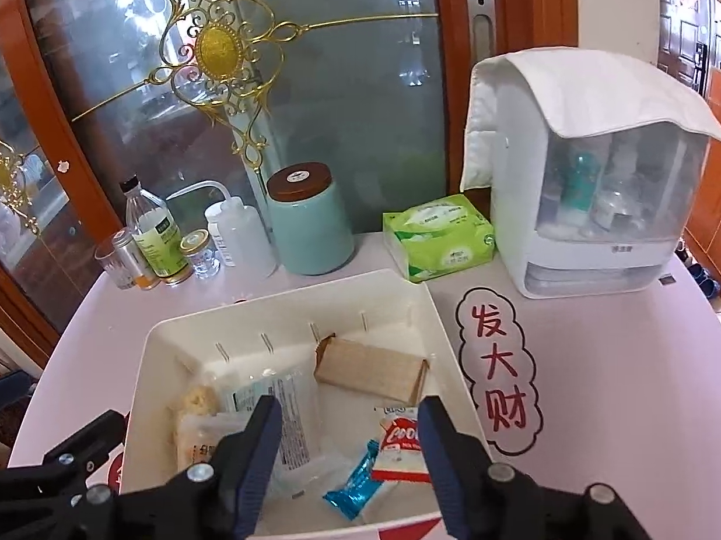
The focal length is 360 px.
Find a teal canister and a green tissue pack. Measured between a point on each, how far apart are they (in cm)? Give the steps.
Teal canister: pixel (313, 235), depth ≈ 45.4 cm
Green tissue pack: pixel (440, 237), depth ≈ 42.7 cm
Difference across the image ≈ 15.9 cm
Depth difference = 45.4 − 42.7 = 2.7 cm
Distance = √(difference across the image² + depth difference²) = √(15.9² + 2.7²) = 16.1 cm
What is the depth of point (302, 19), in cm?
33.7
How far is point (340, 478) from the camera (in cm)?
29.7
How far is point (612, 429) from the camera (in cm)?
28.5
